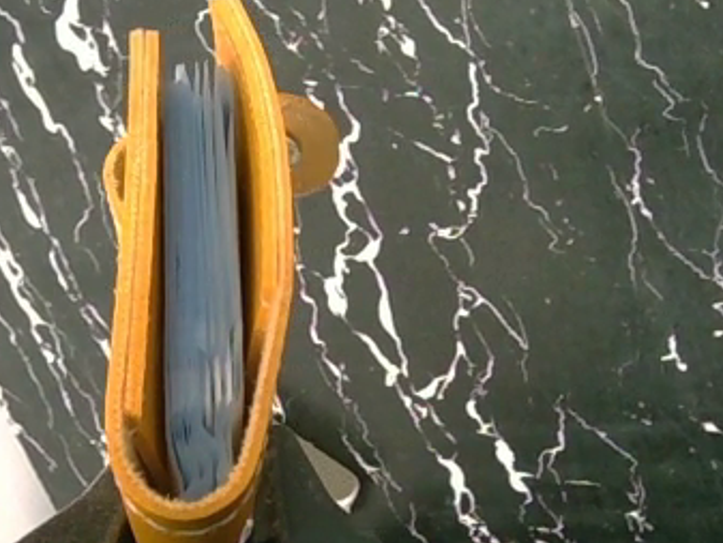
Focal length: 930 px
The distance from the camera to the spot at (89, 365) is 60.1cm.
Along the camera's viewing axis, the spot at (196, 404) is 10.2cm out.
In this image, the depth of the spot at (348, 277) is roughly 45.6cm.
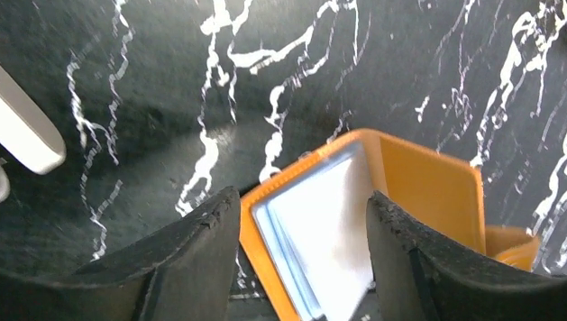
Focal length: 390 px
The distance from the camera to the spot at (361, 10) is 19.0cm.
Along the camera's viewing axis, the spot at (185, 107) is 17.0cm out.
In this image, the depth of the spot at (504, 102) is roughly 27.2cm.
